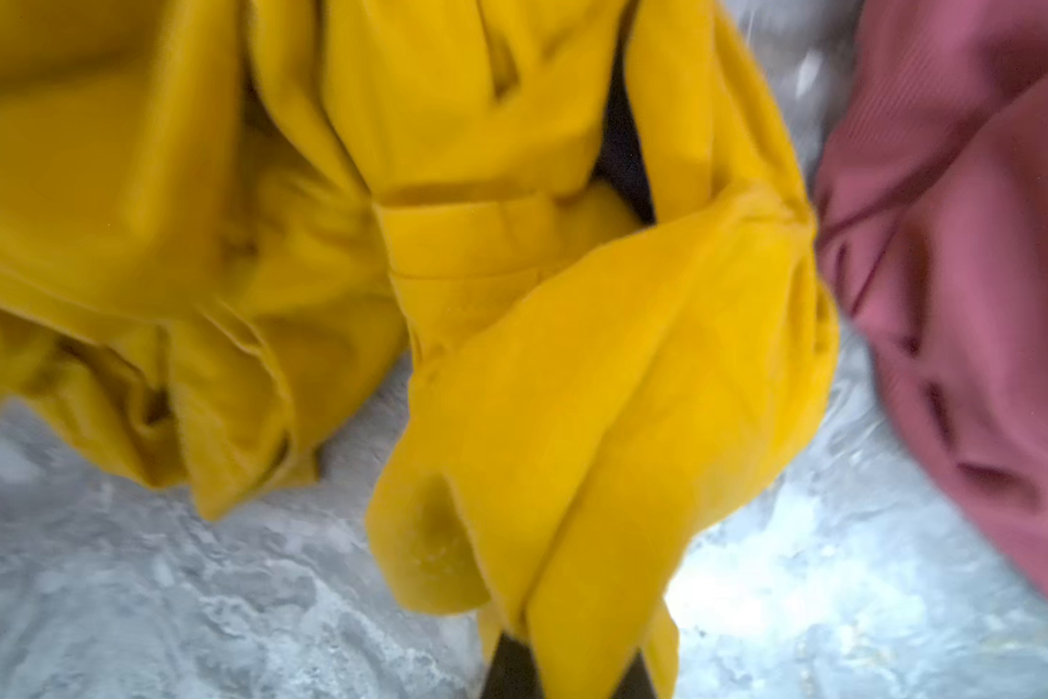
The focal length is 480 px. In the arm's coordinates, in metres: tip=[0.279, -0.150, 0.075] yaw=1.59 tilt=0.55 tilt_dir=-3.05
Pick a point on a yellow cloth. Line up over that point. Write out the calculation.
Yellow cloth: at (486, 164)
Where the gripper would land: (568, 491)
Error right in the image: about -0.017 m
Error up in the image: about 0.082 m
Image right, in the arm's axes = (cos(yaw), sin(yaw)) = (cos(1.59), sin(1.59)) = (-0.019, 1.000)
Image up, in the arm's axes = (-sin(yaw), cos(yaw)) = (-1.000, -0.019)
Move = error right * image right + error up * image up = -0.017 * (-0.019, 1.000) + 0.082 * (-1.000, -0.019) = (-0.082, -0.019) m
Target = tip + move = (0.279, -0.150) + (-0.082, -0.019) = (0.197, -0.169) m
Distance to move = sqrt((-0.082)^2 + (-0.019)^2) = 0.084 m
Lined up to begin with (within 0.02 m)? 0.084 >= 0.02, so no
